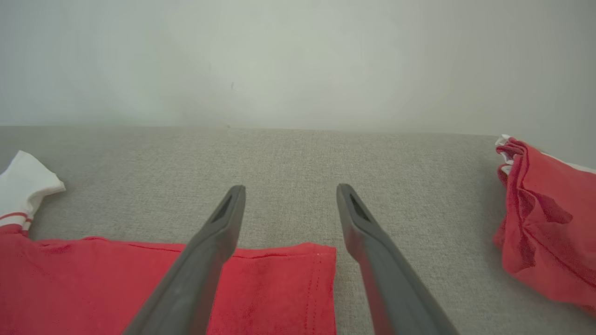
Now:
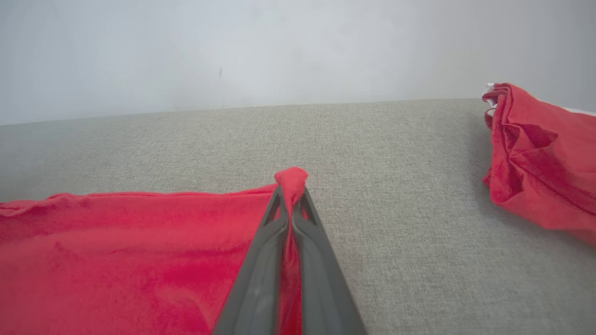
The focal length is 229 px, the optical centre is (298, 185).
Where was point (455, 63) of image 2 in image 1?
[466, 93]
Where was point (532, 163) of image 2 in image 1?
[545, 235]
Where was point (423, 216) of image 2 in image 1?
[437, 276]
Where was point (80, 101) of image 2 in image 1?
[85, 105]
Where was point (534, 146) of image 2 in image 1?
[548, 219]
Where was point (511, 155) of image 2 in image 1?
[525, 224]
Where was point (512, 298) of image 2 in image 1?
out of view
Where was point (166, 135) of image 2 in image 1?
[180, 161]
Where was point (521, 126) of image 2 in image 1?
[536, 196]
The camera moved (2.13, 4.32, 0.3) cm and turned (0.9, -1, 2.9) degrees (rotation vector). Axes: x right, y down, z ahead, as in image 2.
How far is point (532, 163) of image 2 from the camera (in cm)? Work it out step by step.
In image 1: (545, 235)
Lens distortion: too large to triangulate
Estimated depth ≈ 14.3 cm
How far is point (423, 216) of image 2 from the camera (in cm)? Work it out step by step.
In image 1: (437, 276)
Lens distortion: small
With the camera's turn undone = (437, 276) rotated by (-0.9, 1, -2.9) degrees = (448, 274)
Parallax in y = 274 - 216 = 58 px
Pixels from centre = 274 - 185 = 89 px
Depth = (focal length × move down - pixels from centre × move ahead) / parallax = (229 × 4.32 - 89 × 0.3) / 58 = (989.28 - 26.7) / 58 = 962.58 / 58 = 16.6 cm
